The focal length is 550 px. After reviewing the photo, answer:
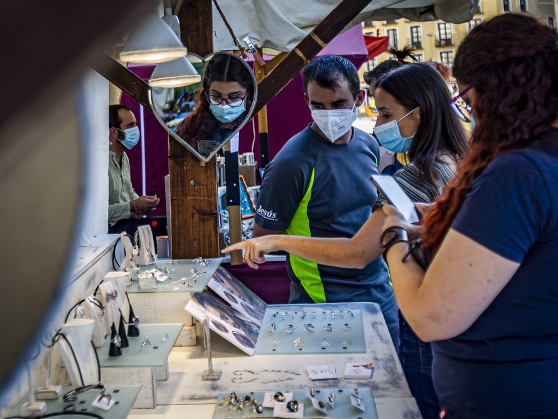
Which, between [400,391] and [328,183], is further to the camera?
[328,183]

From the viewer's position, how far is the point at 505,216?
3.13 feet

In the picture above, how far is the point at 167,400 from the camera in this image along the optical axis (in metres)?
1.60

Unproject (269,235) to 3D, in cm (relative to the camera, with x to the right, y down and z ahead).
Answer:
(-4, 10, 206)

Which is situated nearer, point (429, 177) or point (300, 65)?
point (429, 177)

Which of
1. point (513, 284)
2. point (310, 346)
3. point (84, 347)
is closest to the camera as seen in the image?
point (513, 284)

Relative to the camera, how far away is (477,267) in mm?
971

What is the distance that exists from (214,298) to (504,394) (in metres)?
1.24

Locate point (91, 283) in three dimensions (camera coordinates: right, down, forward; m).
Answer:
(-0.50, 0.20, 1.46)

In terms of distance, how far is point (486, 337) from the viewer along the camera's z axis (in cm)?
105

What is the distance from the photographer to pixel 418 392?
5.72 ft

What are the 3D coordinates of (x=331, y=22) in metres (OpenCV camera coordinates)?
(0.22, -0.80, 2.33)

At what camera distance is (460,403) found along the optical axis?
1112mm

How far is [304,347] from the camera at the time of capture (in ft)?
6.32

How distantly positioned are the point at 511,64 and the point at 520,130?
137mm

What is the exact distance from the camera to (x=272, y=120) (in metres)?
7.54

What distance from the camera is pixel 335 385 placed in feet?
5.40

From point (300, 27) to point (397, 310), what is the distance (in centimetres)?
210

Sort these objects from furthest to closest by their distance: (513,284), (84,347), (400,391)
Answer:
1. (400,391)
2. (84,347)
3. (513,284)

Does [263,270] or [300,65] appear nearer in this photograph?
[300,65]

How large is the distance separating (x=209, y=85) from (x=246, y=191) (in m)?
1.77

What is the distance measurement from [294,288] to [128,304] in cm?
86

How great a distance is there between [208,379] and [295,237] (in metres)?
0.57
